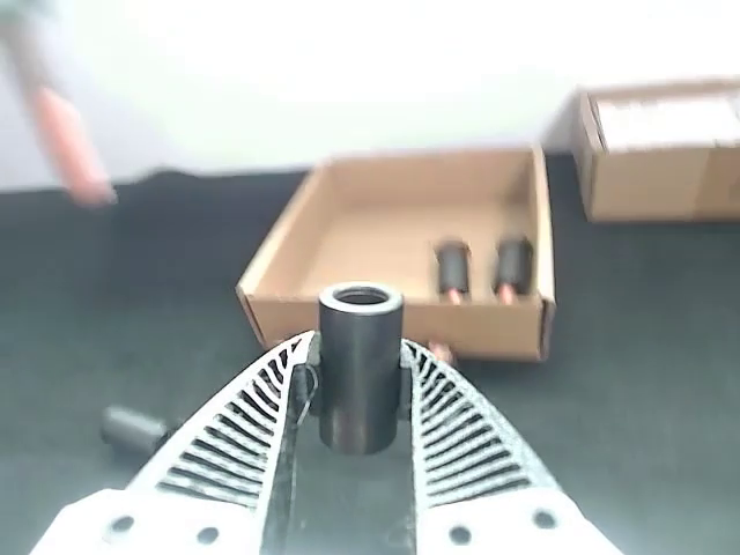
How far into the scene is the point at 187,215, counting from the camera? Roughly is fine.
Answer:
It's about 43 cm away.
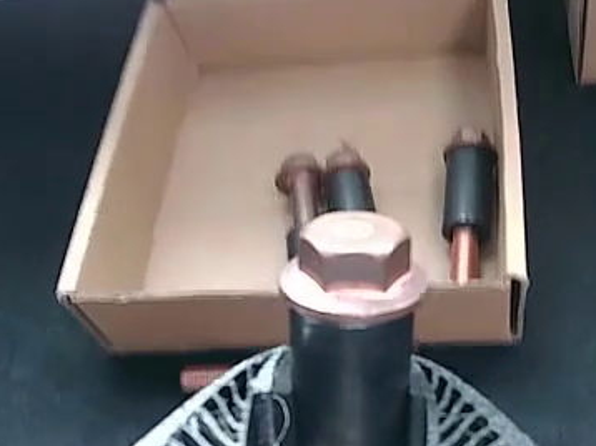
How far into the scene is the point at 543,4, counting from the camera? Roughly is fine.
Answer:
It's about 35 cm away.
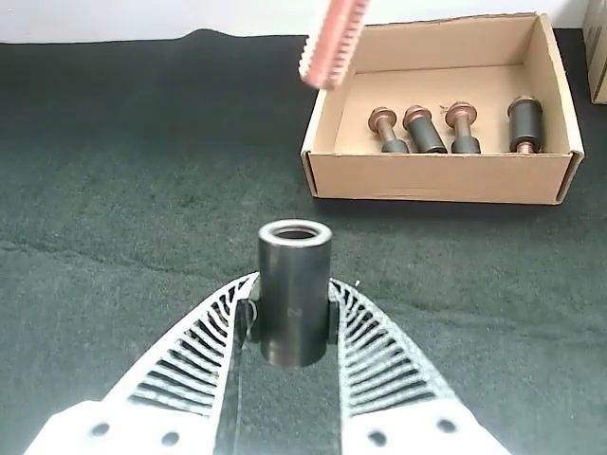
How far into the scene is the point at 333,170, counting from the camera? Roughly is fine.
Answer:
It's about 26 cm away.
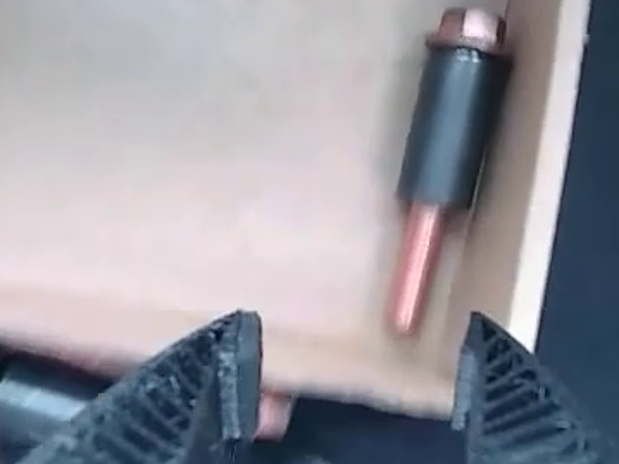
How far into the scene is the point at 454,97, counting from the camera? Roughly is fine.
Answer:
It's about 16 cm away.
